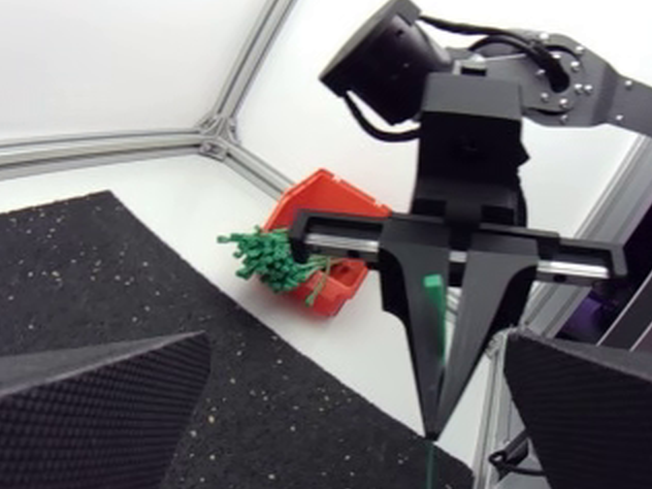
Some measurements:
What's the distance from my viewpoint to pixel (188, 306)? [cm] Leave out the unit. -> 49.7
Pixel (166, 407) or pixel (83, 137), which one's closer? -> pixel (166, 407)
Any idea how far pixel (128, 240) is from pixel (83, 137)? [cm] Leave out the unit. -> 22.6
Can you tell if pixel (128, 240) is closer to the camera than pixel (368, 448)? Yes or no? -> no
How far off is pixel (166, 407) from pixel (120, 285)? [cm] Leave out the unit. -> 42.1
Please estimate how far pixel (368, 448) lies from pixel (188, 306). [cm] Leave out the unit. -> 24.3
